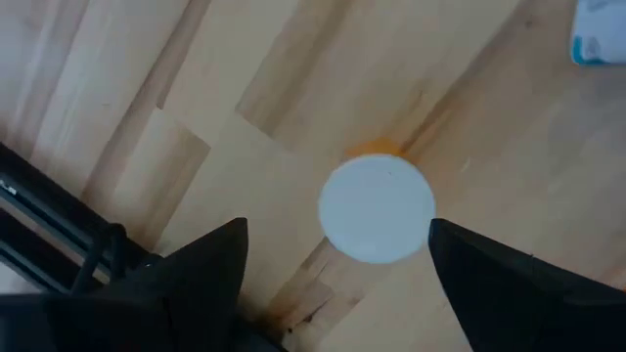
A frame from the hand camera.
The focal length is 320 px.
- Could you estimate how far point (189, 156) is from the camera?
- 21.2cm
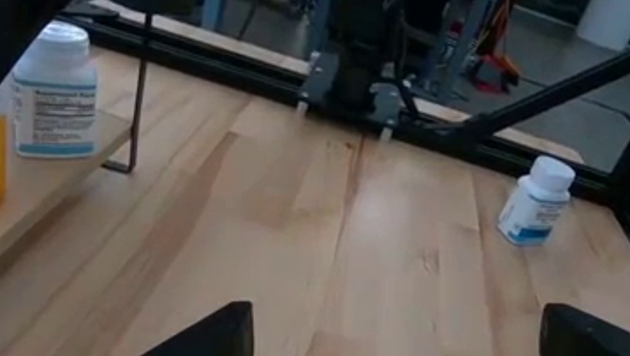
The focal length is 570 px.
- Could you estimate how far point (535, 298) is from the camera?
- 48.7cm
